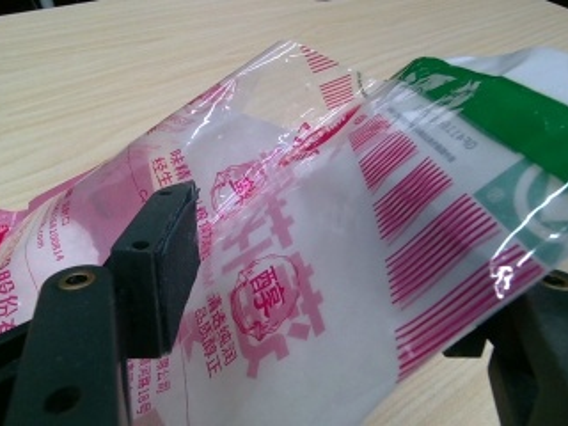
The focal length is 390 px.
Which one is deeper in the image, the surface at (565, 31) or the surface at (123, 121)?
The surface at (565, 31)
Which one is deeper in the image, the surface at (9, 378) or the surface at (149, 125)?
The surface at (149, 125)
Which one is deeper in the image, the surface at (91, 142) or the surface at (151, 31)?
The surface at (151, 31)
